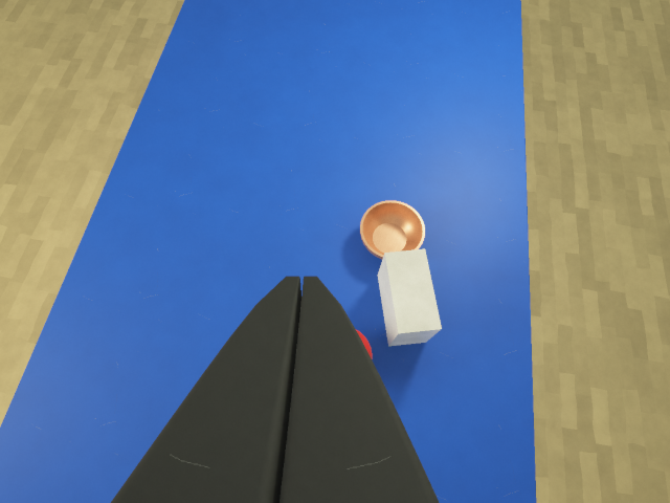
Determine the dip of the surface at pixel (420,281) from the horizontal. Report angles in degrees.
0

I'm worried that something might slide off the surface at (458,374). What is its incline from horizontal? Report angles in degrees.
0

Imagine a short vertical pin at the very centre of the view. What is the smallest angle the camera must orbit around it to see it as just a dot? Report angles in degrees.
23

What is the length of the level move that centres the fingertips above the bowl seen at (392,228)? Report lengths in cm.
21.7

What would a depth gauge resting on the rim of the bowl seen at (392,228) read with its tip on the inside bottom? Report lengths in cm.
2.9

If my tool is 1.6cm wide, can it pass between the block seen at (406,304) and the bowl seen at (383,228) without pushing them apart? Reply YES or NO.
NO

